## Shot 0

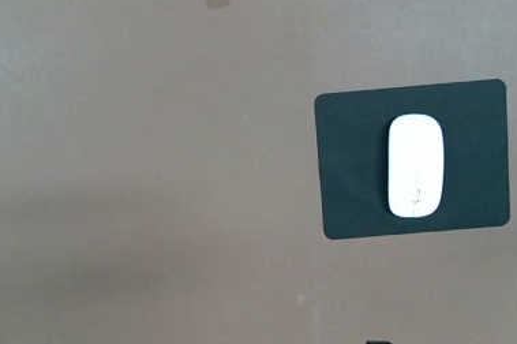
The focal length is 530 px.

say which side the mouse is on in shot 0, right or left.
Right
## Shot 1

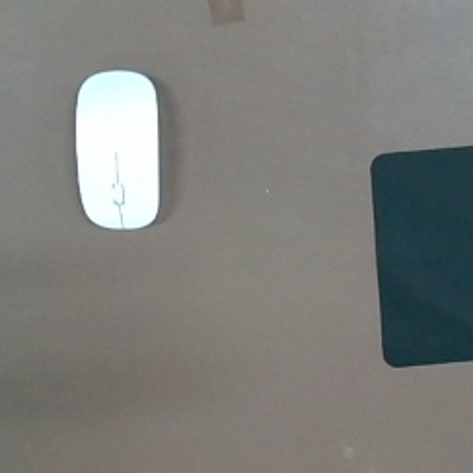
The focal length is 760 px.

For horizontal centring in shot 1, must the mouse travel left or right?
Right
